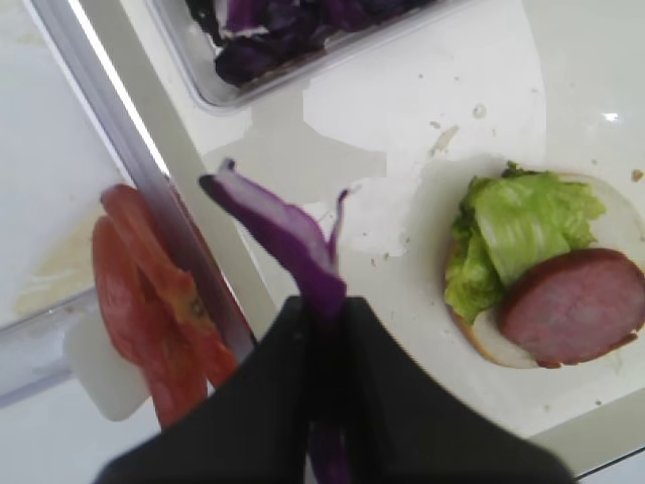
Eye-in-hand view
[request] Are the camera and the spot at (30, 439) separated by more than 130 mm? (Y/N)
[reply] Y.
[request] Is the camera more than 79 mm away from the spot at (243, 204)? (Y/N)
[reply] Y.
[request] Would you say the spot at (407, 78) sits under 400 mm away from the camera? (Y/N)
[reply] Y.
[request] Checking: how far is the spot at (184, 184) from the spot at (597, 102)? Use mm. Roughly is fine. Tell me briefly.
[reply] 180 mm or so.
[request] I need the actual distance from the spot at (227, 396) to the spot at (407, 78), not the on-screen one. Use mm. Roughly is fine. Tell me briefly.
[reply] Estimated: 163 mm.
[request] Please report the distance between the lens and the spot at (184, 184). Use mm. Roughly is fine. Tell me briefly.
[reply] Its depth is about 207 mm.
